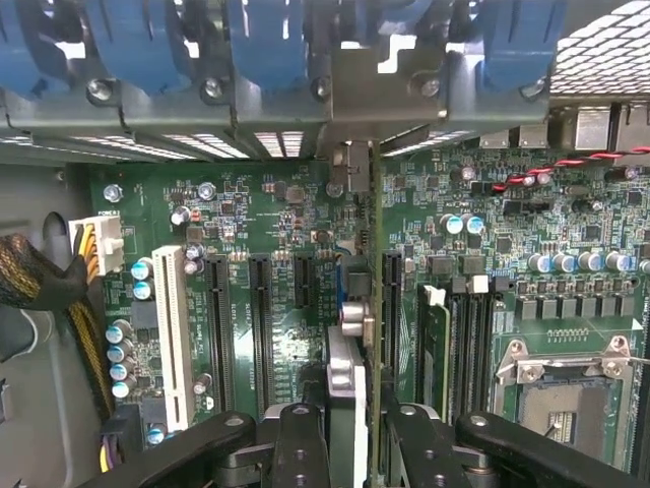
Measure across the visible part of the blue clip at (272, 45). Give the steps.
Actual size ≈ 1.1 cm
Edge pixels: (232, 45), (305, 45)
Apparent size = 305 - 232 = 73 px
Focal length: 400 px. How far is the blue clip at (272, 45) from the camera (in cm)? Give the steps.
Depth = focal length * actual size / apparent size = 400 * 1.1 / 73 = 6.0 cm
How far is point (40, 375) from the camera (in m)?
0.15
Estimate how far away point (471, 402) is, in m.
0.20
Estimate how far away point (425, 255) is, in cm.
19.3
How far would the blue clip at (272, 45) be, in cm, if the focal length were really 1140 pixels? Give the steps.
Depth = focal length * actual size / apparent size = 1140 * 1.1 / 73 = 17.2 cm
